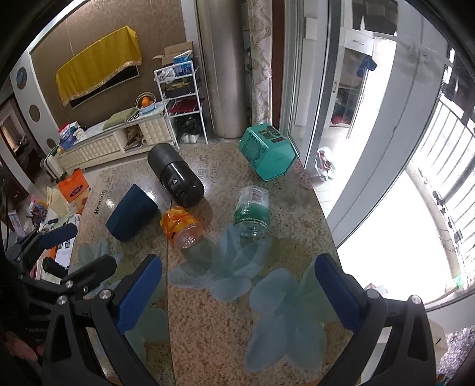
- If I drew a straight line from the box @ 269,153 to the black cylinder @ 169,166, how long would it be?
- approx. 20.8 centimetres
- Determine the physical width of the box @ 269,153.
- approx. 8.9 centimetres
